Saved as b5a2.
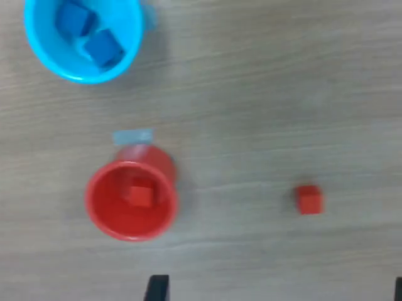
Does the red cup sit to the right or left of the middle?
left

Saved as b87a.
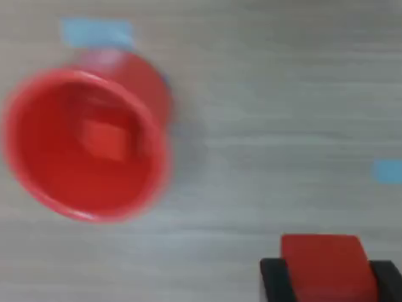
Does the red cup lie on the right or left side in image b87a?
left

